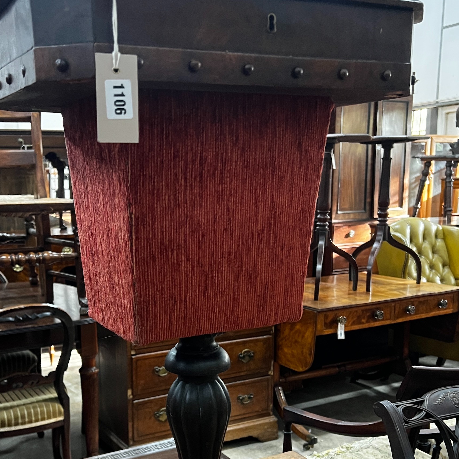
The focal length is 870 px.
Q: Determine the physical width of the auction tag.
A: 4.9 cm
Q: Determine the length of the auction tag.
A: 10.3 cm
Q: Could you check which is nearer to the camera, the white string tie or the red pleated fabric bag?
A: The white string tie
